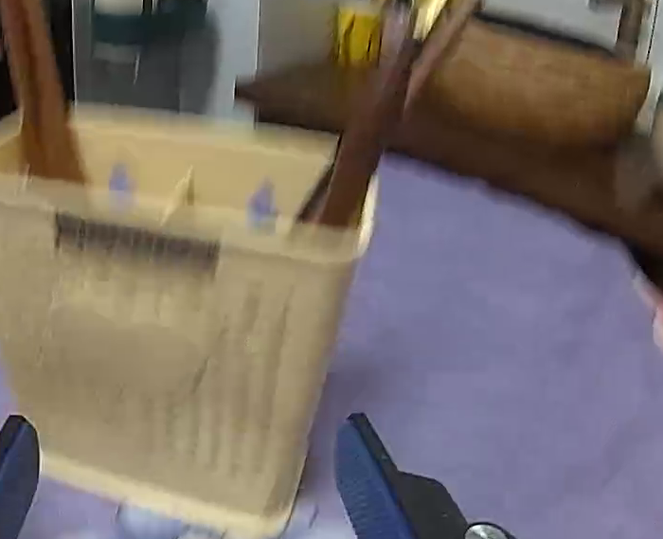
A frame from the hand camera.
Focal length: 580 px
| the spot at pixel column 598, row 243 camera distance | 52 centimetres |
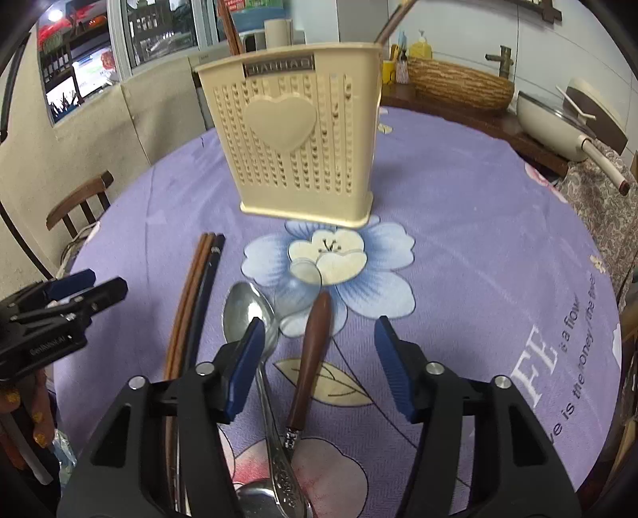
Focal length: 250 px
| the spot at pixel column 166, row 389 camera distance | 7 centimetres |
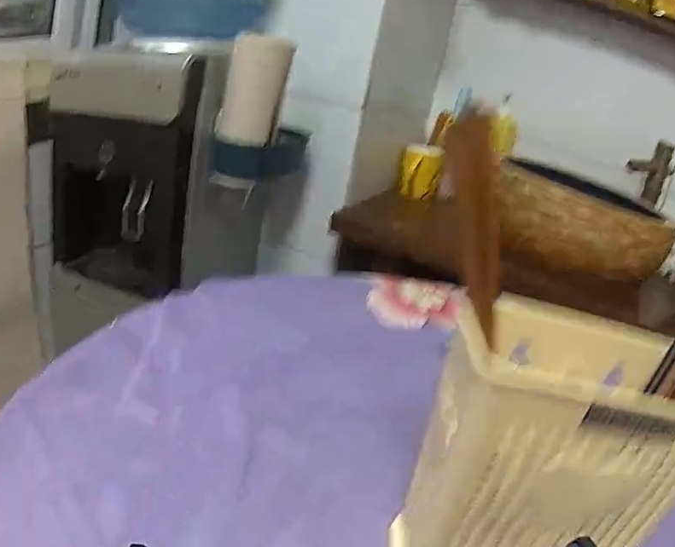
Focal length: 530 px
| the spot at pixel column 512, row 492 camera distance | 21 centimetres |
